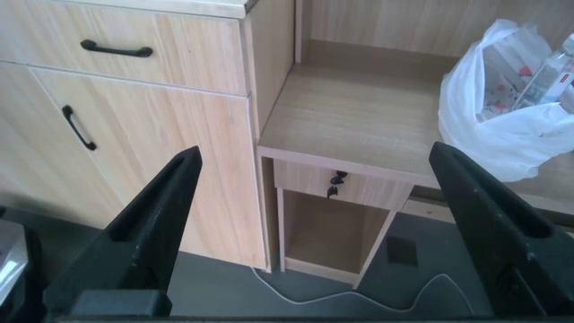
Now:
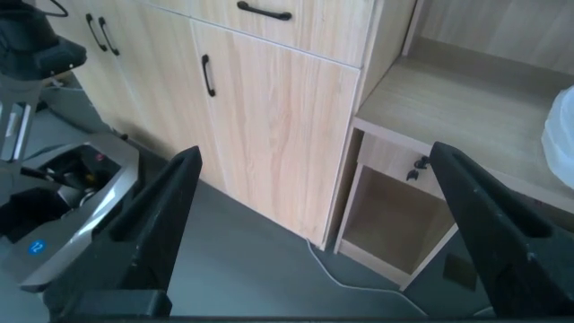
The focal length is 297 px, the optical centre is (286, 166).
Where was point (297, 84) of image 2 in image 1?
[185, 122]
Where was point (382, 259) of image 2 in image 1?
[329, 266]
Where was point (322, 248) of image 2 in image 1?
[268, 271]
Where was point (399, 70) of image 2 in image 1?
[296, 80]
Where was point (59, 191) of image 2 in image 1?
out of view
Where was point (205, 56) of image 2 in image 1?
[67, 107]
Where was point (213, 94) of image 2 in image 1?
[92, 147]
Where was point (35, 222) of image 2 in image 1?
out of view
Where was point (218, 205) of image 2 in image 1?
hidden
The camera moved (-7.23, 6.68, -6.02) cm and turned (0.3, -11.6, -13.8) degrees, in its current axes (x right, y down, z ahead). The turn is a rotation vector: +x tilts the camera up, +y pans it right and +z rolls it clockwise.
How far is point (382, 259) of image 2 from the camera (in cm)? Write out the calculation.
Same point in image 1: (329, 266)
Lens distortion: small
With the camera's turn undone = (329, 266) rotated by (-0.3, 11.6, 13.8) degrees = (366, 287)
Disparity in y = 287 - 259 = 28 px
Pixels from centre = 287 - 166 = 121 px
Depth = (focal length × move down - pixels from centre × move ahead) / disparity = (297 × 6.68 - 121 × (-6.02)) / 28 = (1983.96 - (-728.42)) / 28 = 2712.38 / 28 = 96.9 cm
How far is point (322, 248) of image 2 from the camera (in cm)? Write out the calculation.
Same point in image 1: (268, 271)
Lens distortion: small
With the camera's turn undone = (268, 271) rotated by (-0.3, 11.6, 13.8) degrees = (303, 273)
Disparity in y = 273 - 248 = 25 px
Pixels from centre = 273 - 166 = 107 px
Depth = (focal length × move down - pixels from centre × move ahead) / disparity = (297 × 6.68 - 107 × (-6.02)) / 25 = (1983.96 - (-644.14)) / 25 = 2628.1 / 25 = 105.1 cm
